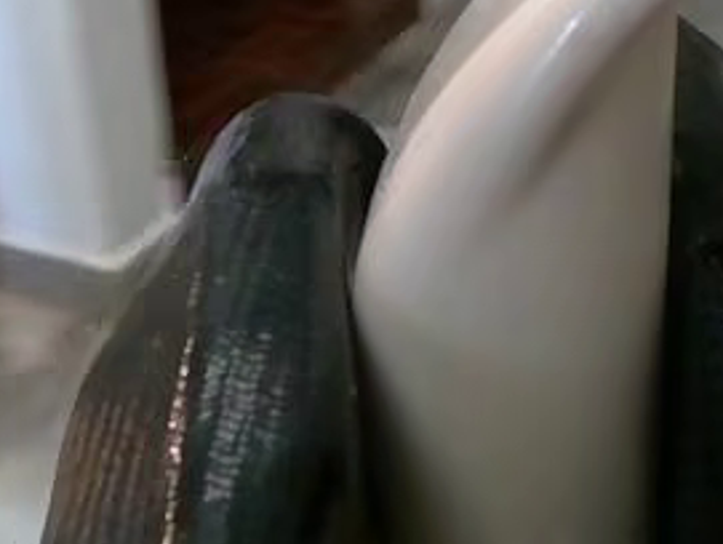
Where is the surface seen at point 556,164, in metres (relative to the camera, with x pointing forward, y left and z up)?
(0.057, -0.010, 0.006)

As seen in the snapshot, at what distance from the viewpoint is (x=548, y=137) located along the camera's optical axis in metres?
0.057

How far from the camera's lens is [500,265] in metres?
0.061

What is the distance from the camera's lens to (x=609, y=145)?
2.26 inches

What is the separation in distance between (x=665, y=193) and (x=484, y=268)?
0.011 meters

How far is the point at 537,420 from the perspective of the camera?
6.6 cm

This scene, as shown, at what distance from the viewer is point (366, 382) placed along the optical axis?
69 mm

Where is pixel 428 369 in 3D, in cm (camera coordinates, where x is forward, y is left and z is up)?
(6.6, -0.4, -0.6)

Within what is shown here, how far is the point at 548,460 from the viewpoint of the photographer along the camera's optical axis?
6.7 cm

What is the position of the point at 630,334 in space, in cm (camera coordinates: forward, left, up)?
(6.3, -1.6, -0.4)

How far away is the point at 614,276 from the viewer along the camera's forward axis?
0.061 meters

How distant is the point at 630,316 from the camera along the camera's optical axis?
0.063 metres

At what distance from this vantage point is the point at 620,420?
0.066 metres
